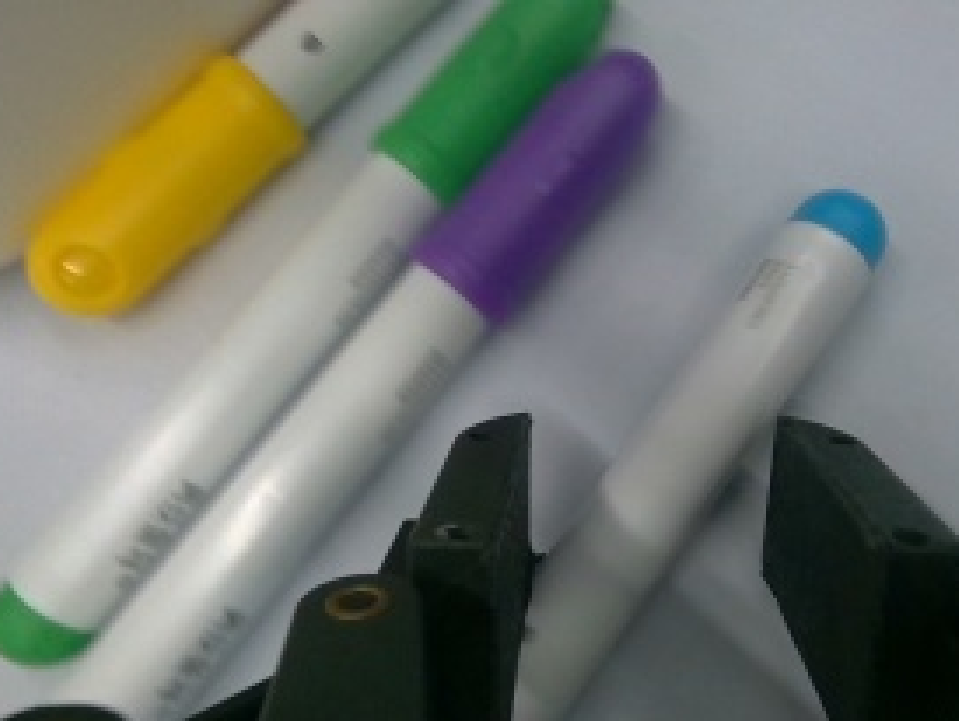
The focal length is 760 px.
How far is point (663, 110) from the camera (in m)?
0.13
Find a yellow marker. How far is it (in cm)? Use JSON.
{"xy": [183, 169], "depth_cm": 11.8}
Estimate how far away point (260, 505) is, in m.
0.11
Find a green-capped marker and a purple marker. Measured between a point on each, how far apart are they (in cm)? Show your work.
Green-capped marker: pixel (89, 561), depth ≈ 10.6 cm
Purple marker: pixel (481, 260), depth ≈ 11.1 cm
Difference across the image ≈ 7.0 cm
Depth difference = 11.1 − 10.6 = 0.5 cm
Total distance = √(difference across the image² + depth difference²) = √(7.0² + 0.5²) = 7.0 cm
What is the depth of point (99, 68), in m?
0.11
